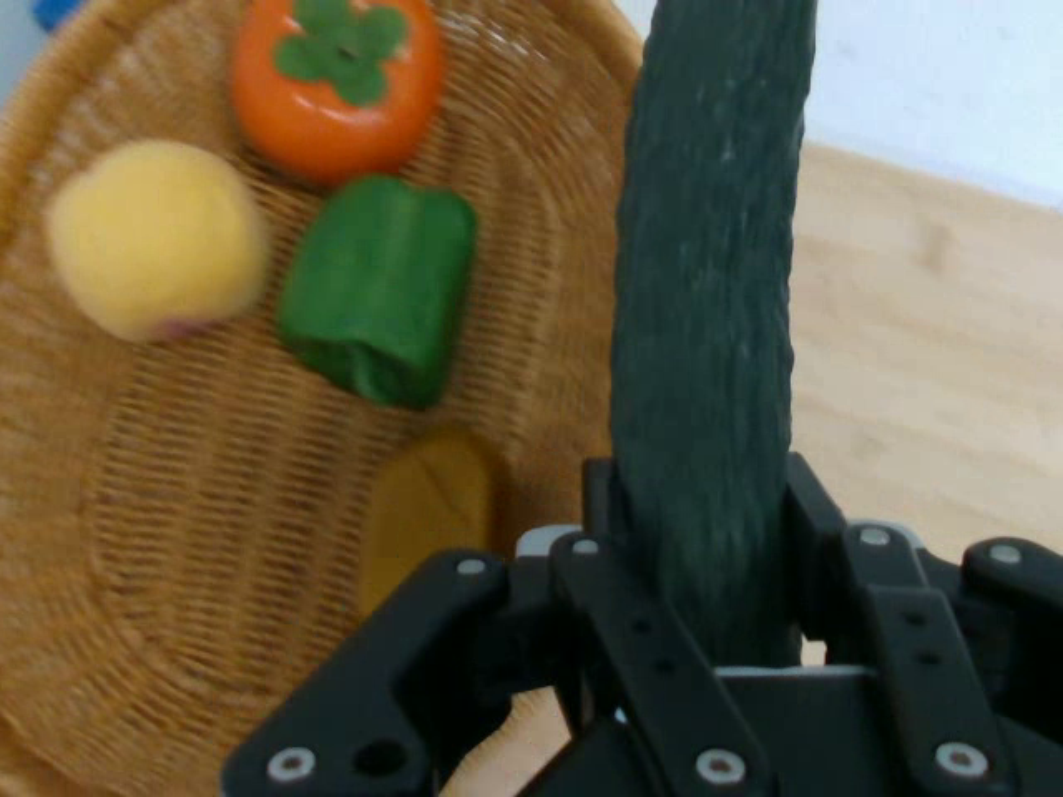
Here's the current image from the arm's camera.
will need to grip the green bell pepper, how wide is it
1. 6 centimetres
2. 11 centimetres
1. 6 centimetres
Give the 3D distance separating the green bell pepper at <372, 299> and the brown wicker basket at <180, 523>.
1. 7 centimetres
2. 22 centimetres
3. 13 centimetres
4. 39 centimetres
3. 13 centimetres
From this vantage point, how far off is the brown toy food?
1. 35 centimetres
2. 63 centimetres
1. 35 centimetres
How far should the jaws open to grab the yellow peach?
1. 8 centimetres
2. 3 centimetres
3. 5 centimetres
1. 8 centimetres
